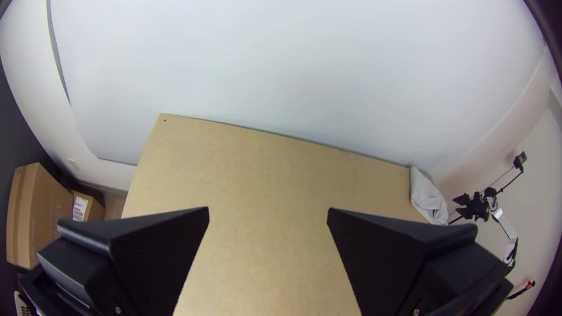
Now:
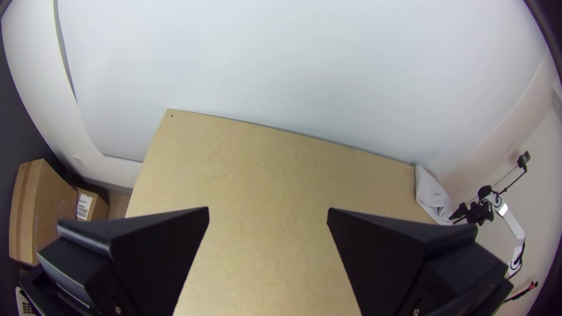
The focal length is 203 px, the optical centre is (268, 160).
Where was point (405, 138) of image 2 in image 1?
[400, 141]
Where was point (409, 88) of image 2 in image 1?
[405, 91]
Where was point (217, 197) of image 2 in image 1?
[211, 203]
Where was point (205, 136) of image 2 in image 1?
[198, 140]
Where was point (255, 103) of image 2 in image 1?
[248, 107]
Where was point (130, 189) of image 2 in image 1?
[125, 191]
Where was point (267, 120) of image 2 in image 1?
[260, 124]
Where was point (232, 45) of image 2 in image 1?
[224, 49]
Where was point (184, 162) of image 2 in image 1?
[177, 168]
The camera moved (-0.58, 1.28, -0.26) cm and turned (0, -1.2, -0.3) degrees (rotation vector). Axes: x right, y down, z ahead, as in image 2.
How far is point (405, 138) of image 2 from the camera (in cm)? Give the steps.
In image 1: (400, 141)
Lens distortion: too large to triangulate
Depth by eye ≈ 65.4 cm
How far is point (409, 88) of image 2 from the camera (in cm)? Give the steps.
In image 1: (405, 91)
Lens distortion: too large to triangulate
Depth by eye ≈ 46.7 cm
